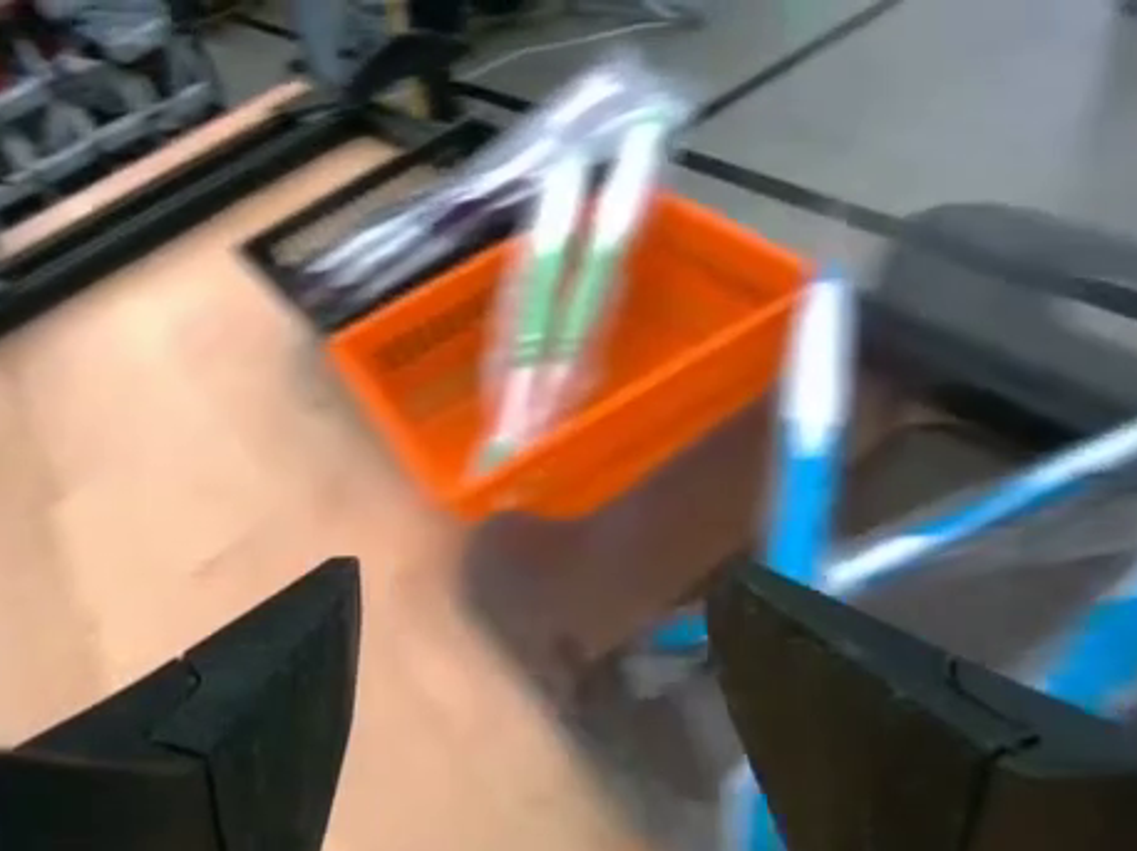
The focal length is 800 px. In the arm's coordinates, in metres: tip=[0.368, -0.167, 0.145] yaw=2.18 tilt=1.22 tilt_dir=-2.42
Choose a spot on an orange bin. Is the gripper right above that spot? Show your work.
Orange bin: pixel (711, 383)
Where the gripper would land: below the image
Gap right in the image ~ 0.049 m
Gap up in the image ~ 0.144 m
Image right, in the arm's axes = (cos(yaw), sin(yaw)) = (cos(2.18), sin(2.18)) = (-0.572, 0.820)
Image up, in the arm's axes = (-sin(yaw), cos(yaw)) = (-0.820, -0.572)
Move = gap right * image right + gap up * image up = 0.049 * (-0.572, 0.820) + 0.144 * (-0.820, -0.572) = (-0.146, -0.042) m
Goal = tip + move = (0.368, -0.167) + (-0.146, -0.042) = (0.222, -0.209) m
Length of the move = sqrt((-0.146)**2 + (-0.042)**2) = 0.152 m
Lined up (within 0.02 m)? 0.152 >= 0.02, so no
